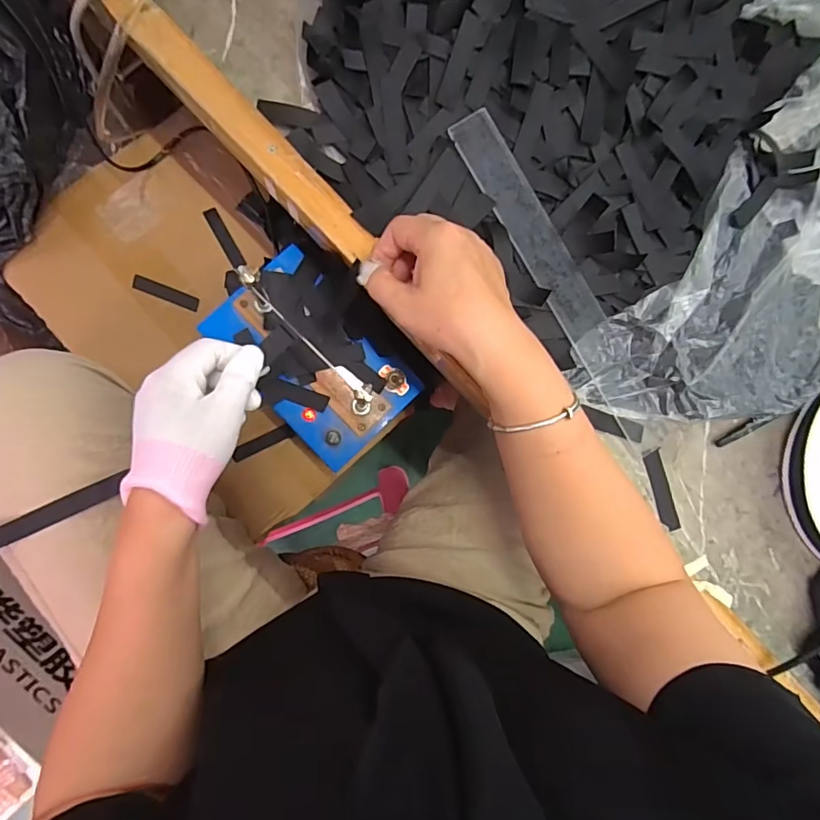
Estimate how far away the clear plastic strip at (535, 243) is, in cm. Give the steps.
Edge pixels: (464, 117), (605, 359)
True size ≈ 22.5 cm
Apparent size = sqrt((605 - 464)^2 + (359 - 117)^2) = 280 px
Focal length ≈ 490 px
Depth = focal length * true size / apparent size = 490 * 22.5 / 280 = 39.4 cm
